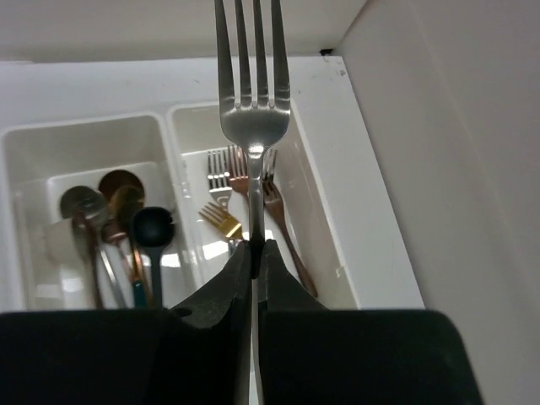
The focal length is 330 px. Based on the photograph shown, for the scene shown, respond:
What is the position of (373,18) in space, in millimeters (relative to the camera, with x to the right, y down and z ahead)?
(142, -262, 463)

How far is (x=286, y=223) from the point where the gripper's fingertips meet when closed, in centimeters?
27.6

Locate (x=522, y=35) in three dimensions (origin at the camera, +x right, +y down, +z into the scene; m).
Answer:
(0.223, -0.150, 0.293)

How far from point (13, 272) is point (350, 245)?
1.183 feet

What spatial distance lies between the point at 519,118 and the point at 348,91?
25.8cm

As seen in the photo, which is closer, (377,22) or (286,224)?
(286,224)

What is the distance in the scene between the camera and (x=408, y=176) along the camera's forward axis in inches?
17.78

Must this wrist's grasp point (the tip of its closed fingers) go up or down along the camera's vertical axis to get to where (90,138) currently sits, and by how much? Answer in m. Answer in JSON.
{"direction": "up", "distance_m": 0.084}

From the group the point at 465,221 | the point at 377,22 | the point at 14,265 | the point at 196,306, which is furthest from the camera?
the point at 377,22

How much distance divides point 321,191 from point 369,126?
0.701 ft

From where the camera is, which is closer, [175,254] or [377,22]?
[175,254]

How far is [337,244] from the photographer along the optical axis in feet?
1.114

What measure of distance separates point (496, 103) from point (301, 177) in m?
0.207

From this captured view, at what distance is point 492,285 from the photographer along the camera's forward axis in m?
0.363

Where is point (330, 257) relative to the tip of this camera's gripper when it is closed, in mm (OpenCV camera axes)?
(67, 37, 205)

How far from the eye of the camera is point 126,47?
16.86 inches

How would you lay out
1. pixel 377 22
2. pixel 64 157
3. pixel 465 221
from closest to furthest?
pixel 64 157 → pixel 465 221 → pixel 377 22

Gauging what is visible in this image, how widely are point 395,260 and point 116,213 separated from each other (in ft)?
1.178

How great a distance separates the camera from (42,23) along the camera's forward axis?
1.193ft

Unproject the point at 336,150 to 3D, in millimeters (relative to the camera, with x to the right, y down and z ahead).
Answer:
(93, -79, 482)

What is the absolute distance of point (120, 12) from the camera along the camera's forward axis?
1.235 ft

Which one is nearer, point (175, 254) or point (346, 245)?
point (175, 254)

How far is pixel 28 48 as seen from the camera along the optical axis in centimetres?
39.0

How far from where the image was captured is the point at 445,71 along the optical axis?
1.217 feet

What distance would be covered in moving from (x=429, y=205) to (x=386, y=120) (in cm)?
13.7

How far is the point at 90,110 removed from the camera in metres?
0.402

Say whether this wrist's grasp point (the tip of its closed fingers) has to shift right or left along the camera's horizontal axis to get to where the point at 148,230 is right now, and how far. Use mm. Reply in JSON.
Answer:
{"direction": "left", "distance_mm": 127}
